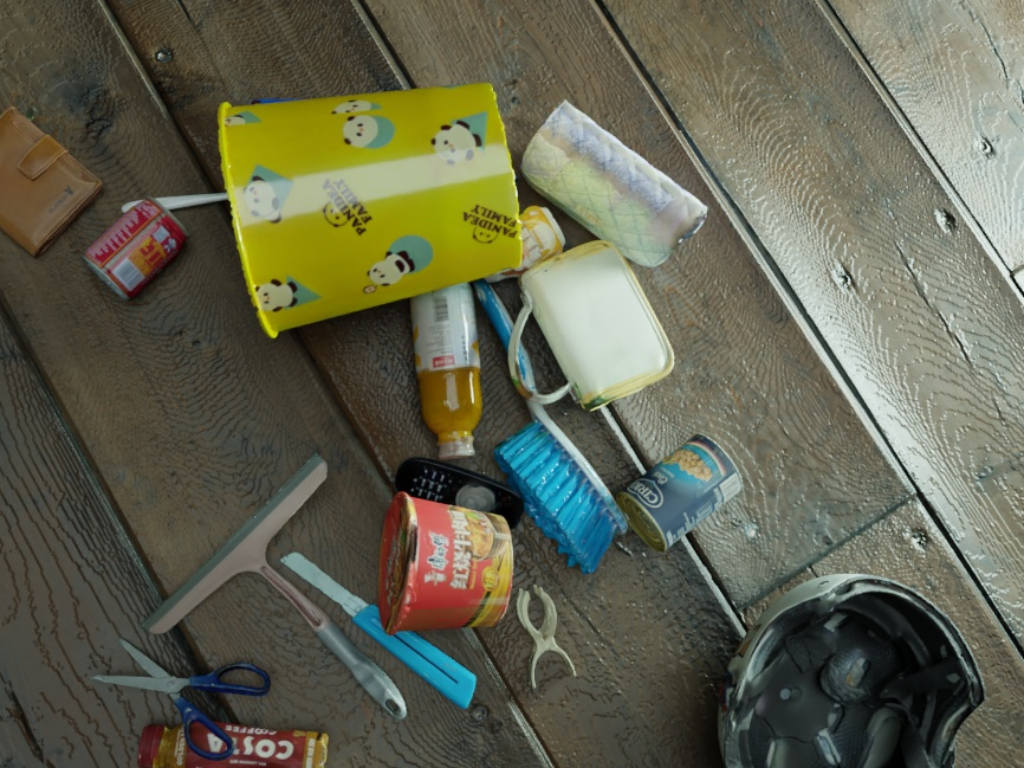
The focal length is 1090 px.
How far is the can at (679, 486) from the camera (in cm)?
112.8
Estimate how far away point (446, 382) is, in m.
1.09
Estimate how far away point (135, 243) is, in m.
1.08
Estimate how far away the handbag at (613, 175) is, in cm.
115.2
